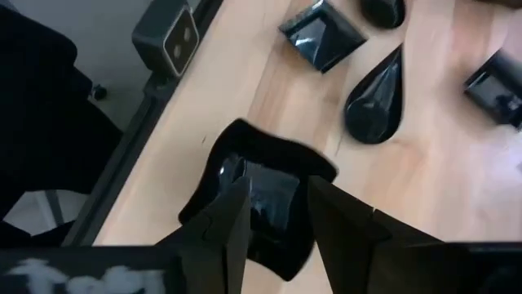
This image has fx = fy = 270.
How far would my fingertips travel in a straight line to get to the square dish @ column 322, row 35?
The distance separating the square dish @ column 322, row 35 from the fingertips is 0.193 m.
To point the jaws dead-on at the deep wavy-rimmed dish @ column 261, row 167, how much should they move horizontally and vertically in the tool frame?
To center the deep wavy-rimmed dish @ column 261, row 167 on the tool axis, the gripper moves 0.009 m to the left and 0.032 m down.
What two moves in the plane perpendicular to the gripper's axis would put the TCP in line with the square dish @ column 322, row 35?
The sideways and vertical offset from the gripper's axis to the square dish @ column 322, row 35 is 0.049 m to the right and 0.065 m up.
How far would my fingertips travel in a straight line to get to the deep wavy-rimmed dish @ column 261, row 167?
The distance separating the deep wavy-rimmed dish @ column 261, row 167 from the fingertips is 0.098 m.
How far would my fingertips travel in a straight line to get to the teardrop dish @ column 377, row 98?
The distance separating the teardrop dish @ column 377, row 98 from the fingertips is 0.162 m.
